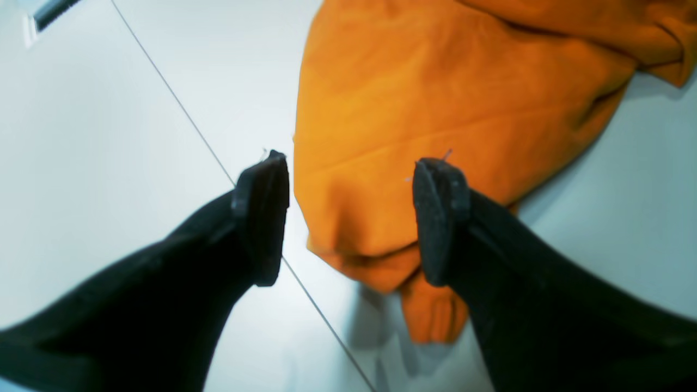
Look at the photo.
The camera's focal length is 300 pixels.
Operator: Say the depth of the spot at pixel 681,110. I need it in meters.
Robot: In camera coordinates, the spot at pixel 681,110 has a depth of 0.21 m.
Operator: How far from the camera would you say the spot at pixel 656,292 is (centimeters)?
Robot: The camera sees the spot at pixel 656,292 at a depth of 19 cm.
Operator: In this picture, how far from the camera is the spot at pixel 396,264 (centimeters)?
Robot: The distance from the camera to the spot at pixel 396,264 is 20 cm.
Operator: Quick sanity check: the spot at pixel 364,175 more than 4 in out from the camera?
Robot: yep
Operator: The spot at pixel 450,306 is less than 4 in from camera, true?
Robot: nope
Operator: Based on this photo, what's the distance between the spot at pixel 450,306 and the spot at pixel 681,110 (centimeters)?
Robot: The spot at pixel 450,306 and the spot at pixel 681,110 sit about 22 cm from each other.
